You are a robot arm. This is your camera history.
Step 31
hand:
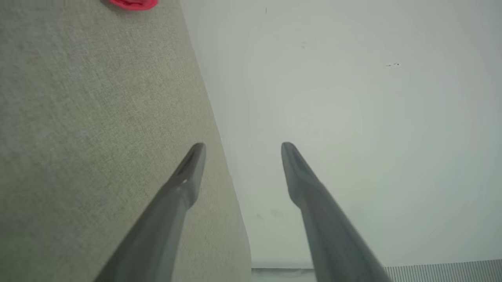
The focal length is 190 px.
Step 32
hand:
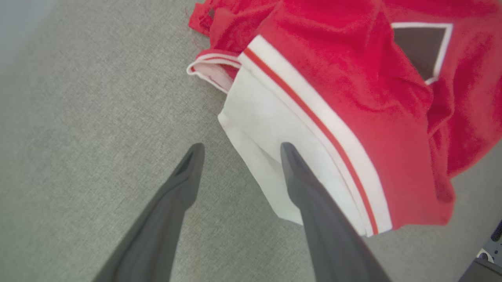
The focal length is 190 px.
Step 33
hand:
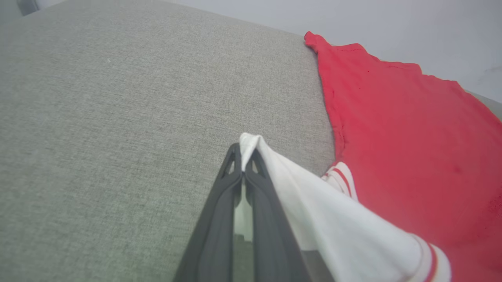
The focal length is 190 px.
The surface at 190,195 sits 13.0 centimetres from the camera.
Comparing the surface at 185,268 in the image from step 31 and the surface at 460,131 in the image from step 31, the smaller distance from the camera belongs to the surface at 185,268 in the image from step 31.
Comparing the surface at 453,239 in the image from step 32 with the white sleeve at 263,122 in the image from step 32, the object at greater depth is the surface at 453,239 in the image from step 32.
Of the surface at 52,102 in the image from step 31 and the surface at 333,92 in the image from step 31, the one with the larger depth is the surface at 333,92 in the image from step 31.
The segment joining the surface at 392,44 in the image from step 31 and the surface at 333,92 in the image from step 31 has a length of 20.5 centimetres.
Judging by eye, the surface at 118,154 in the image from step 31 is 16.5 centimetres from the camera.
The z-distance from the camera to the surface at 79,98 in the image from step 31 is 13.6 centimetres.
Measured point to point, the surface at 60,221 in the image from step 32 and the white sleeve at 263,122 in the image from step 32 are 19.5 centimetres apart.
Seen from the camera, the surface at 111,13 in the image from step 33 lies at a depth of 27.0 centimetres.
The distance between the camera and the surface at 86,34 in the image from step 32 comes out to 17.3 centimetres.
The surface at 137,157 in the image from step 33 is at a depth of 13.8 centimetres.
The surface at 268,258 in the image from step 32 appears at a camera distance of 15.0 centimetres.
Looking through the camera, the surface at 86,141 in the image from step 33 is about 13.7 centimetres away.
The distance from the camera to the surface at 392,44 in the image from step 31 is 53.3 centimetres.
